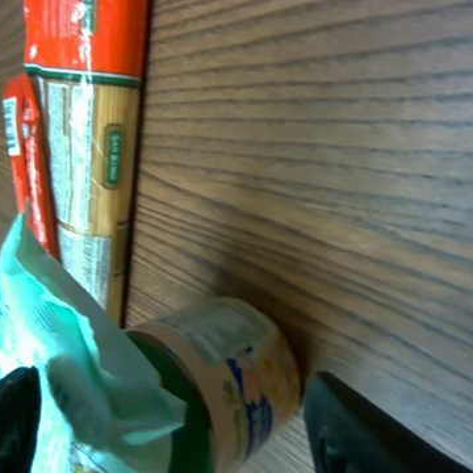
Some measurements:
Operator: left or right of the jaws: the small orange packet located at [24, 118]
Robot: left
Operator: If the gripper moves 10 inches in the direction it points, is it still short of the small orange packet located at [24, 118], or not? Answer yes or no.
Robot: no
